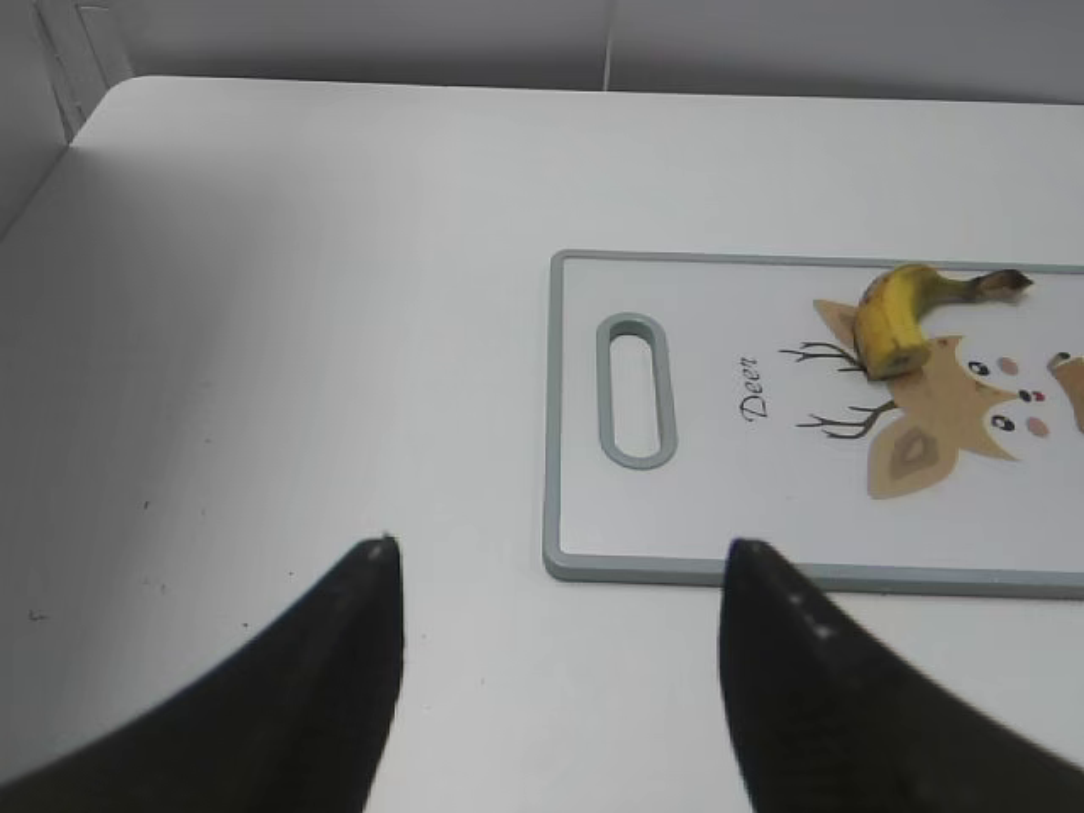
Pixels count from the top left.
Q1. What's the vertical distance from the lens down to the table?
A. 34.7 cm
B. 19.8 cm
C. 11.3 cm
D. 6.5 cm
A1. A

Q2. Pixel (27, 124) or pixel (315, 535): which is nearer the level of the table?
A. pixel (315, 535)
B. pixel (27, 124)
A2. A

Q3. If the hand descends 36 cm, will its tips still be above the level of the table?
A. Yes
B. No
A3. B

